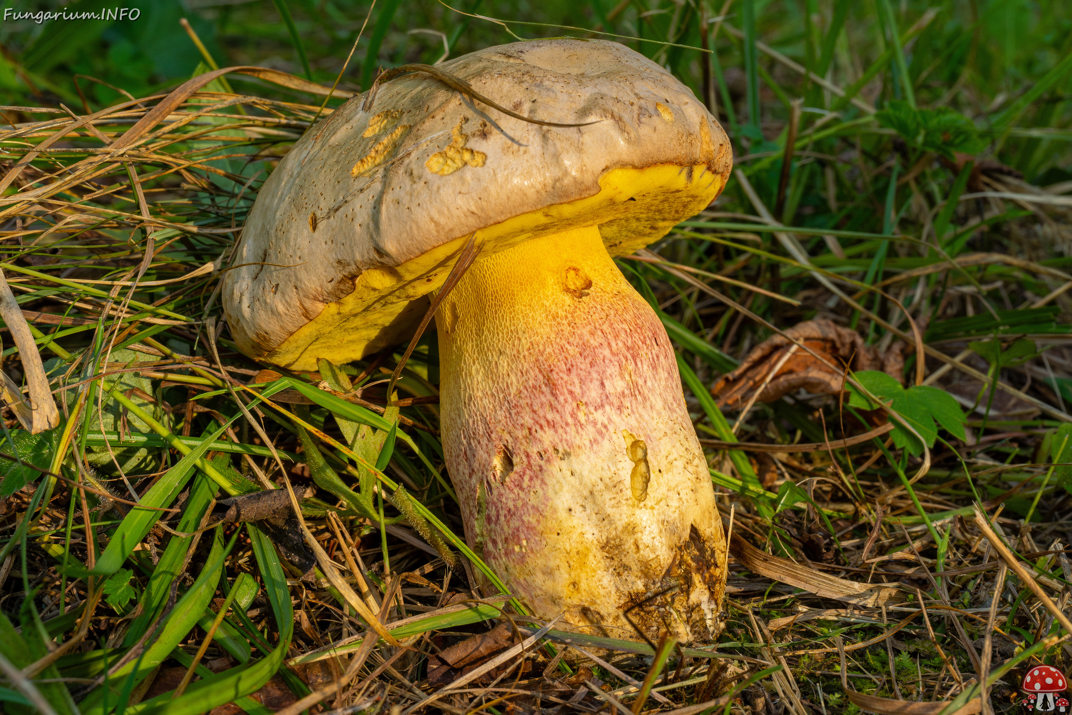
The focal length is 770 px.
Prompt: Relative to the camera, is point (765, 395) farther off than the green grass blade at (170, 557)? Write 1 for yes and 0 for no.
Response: 1

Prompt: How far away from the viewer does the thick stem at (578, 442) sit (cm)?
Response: 15.9 centimeters

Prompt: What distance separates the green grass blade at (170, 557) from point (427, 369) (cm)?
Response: 8.0 centimeters

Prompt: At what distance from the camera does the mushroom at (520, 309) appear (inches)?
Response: 6.6 inches

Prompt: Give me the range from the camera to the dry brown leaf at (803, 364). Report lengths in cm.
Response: 22.5 centimeters

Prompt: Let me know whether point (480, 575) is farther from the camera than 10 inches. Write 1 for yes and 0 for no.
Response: 0

